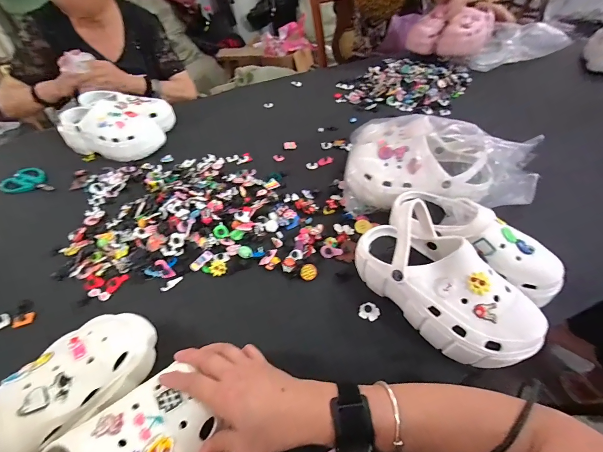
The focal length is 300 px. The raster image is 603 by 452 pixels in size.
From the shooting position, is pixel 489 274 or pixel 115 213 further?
pixel 115 213

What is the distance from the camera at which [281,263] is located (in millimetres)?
510

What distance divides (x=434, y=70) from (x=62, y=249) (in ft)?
3.549

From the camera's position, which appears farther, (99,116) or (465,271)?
(99,116)

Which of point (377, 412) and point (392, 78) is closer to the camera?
point (377, 412)

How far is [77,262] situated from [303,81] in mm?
803

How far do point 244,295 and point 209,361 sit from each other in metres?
0.179

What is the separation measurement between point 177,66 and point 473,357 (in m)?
1.153

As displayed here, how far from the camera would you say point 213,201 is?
23.52 inches

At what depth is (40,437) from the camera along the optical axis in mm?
305

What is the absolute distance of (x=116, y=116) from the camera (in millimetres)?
706

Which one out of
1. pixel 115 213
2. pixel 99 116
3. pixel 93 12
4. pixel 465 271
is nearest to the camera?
pixel 465 271

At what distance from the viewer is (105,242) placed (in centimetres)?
55.8

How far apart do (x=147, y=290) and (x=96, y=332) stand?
126mm

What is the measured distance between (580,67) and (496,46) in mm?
254

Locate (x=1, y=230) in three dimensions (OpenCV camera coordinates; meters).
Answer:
(-0.598, 0.010, 0.604)

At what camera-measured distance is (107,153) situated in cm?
72.7

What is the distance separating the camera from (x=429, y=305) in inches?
15.36

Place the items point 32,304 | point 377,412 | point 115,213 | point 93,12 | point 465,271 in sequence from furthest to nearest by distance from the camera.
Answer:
point 93,12 → point 115,213 → point 32,304 → point 465,271 → point 377,412

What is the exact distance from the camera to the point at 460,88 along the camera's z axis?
2.954 feet

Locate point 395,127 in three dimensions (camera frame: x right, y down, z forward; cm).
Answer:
(19.0, -19.8, 61.1)

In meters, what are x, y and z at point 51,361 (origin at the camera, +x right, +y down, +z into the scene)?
(-0.284, 0.154, 0.344)

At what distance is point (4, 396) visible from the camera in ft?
0.996
